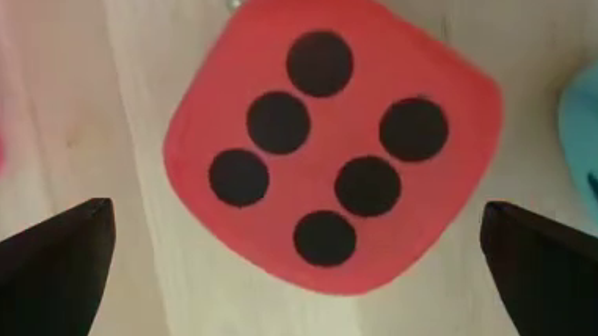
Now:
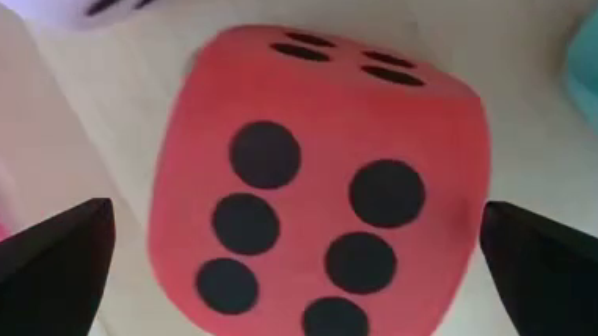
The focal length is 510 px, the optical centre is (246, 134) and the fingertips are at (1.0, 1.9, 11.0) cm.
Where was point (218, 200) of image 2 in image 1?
[261, 94]
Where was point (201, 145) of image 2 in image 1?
[262, 42]
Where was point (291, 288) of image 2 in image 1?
[297, 194]
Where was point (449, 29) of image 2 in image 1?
[476, 35]
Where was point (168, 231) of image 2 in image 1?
[201, 112]
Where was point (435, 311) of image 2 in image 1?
[418, 248]
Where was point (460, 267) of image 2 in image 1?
[452, 214]
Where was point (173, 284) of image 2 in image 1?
[185, 164]
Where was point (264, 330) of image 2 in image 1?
[257, 228]
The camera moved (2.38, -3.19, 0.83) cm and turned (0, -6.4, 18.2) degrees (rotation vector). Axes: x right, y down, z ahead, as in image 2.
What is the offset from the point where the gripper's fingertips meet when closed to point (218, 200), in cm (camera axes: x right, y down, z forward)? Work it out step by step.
Same point in image 1: (261, 94)
Lens distortion: small
With the camera's turn undone = (261, 94) rotated by (0, 6.4, -18.2) degrees = (304, 82)
Shift in y = 82 - 200 = -118 px
Pixels from centre = 82 - 134 = -52 px
Depth = (focal length * move down - pixels from centre * move ahead) / shift = (510 * (-3.19) - (-52) * 0.83) / (-118) = (-1626.9 - (-43.16)) / (-118) = -1583.74 / (-118) = 13.4 cm
Right of the camera = (x - centre x) * depth / focal length = (218 - 246) * 13.4 / 510 = -0.7 cm
Down from the camera = (y - centre y) * depth / focal length = (200 - 134) * 13.4 / 510 = 1.7 cm
Offset = (right, down, depth) - fingertips = (-0.7, 1.7, 13.4) - (1.0, 1.9, 11.0) = (-1.7, -0.2, 2.4) cm
Would the fingertips close on that exact spot? no
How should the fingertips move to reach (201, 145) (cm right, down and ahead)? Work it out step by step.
Same point in image 1: (262, 42)
Lens distortion: small
With the camera's turn undone = (262, 42) rotated by (0, 6.4, -18.2) degrees = (289, 32)
Shift in y = 32 - 145 = -113 px
Pixels from centre = 32 - 134 = -102 px
Depth = (focal length * move down - pixels from centre * move ahead) / shift = (510 * (-3.19) - (-102) * 0.83) / (-113) = (-1626.9 - (-84.66)) / (-113) = -1542.24 / (-113) = 13.6 cm
Right of the camera = (x - centre x) * depth / focal length = (201 - 246) * 13.6 / 510 = -1.2 cm
Down from the camera = (y - centre y) * depth / focal length = (145 - 134) * 13.6 / 510 = 0.3 cm
Offset = (right, down, depth) - fingertips = (-1.2, 0.3, 13.6) - (1.0, 1.9, 11.0) = (-2.2, -1.6, 2.6) cm
Would the fingertips close on that exact spot? no
